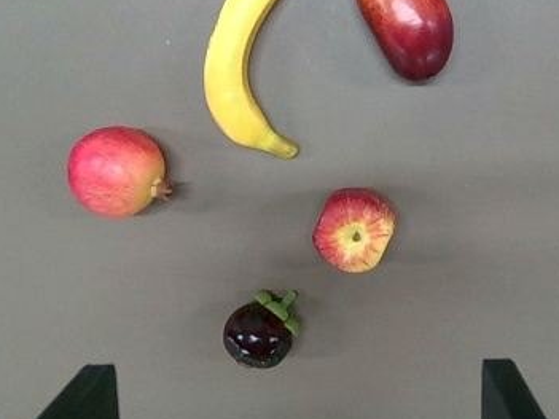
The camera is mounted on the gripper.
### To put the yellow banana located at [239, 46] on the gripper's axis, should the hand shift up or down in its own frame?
Up.

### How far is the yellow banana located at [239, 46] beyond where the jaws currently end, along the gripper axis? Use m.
About 0.357 metres.

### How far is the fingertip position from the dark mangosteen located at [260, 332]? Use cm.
About 38.7 centimetres.

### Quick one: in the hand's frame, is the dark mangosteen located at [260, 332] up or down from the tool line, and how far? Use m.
Down: 0.134 metres.

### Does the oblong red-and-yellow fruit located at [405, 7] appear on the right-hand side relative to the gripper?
Yes.

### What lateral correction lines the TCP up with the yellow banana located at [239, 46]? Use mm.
Left: 75 millimetres.

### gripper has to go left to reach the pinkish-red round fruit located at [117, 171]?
Yes.

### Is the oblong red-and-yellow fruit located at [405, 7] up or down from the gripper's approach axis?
Up.

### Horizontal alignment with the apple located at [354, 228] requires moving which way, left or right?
Right.

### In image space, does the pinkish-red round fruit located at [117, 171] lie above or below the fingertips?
Above.

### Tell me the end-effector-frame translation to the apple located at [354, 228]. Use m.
Right: 0.019 metres, down: 0.038 metres and forward: 0.338 metres.

